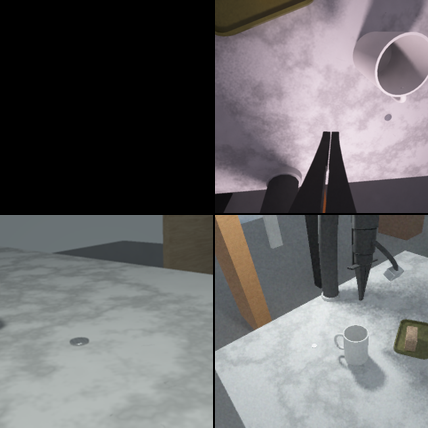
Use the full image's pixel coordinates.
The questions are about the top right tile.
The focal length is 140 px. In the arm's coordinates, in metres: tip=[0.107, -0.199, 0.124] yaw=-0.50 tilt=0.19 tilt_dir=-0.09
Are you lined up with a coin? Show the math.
Coin: pixel (388, 117)
Where the gripper would land: (322, 84)
Offset right in the picture: about 0.162 m
Offset up in the picture: about -0.095 m
Picture right, in the arm's axes = (cos(yaw), sin(yaw)) = (cos(-0.50), sin(-0.50)) = (0.878, -0.479)
Picture up, in the arm's axes = (-sin(yaw), cos(yaw)) = (0.479, 0.878)
Move = offset right * picture right + offset up * picture up = 0.162 * (0.878, -0.479) + (-0.095) * (0.479, 0.878) = (0.097, -0.161) m
Target = tip + move = (0.107, -0.199) + (0.097, -0.161) = (0.204, -0.360) m
Length of the move = sqrt(0.097^2 + (-0.161)^2) = 0.188 m
Lined up (within 0.02 m)? 0.188 >= 0.02, so no
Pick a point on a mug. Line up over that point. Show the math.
Mug: pixel (395, 62)
Where the gripper would land: (322, 84)
Offset right in the picture: about 0.138 m
Offset up in the picture: about 0.047 m
Picture right, in the arm's axes = (cos(yaw), sin(yaw)) = (cos(-0.50), sin(-0.50)) = (0.878, -0.479)
Picture up, in the arm's axes = (-sin(yaw), cos(yaw)) = (0.479, 0.878)
Move = offset right * picture right + offset up * picture up = 0.138 * (0.878, -0.479) + 0.047 * (0.479, 0.878) = (0.144, -0.025) m
Target = tip + move = (0.107, -0.199) + (0.144, -0.025) = (0.251, -0.224) m
Length of the move = sqrt(0.144^2 + (-0.025)^2) = 0.146 m
Lined up already (within 0.02 m)? 0.146 >= 0.02, so no
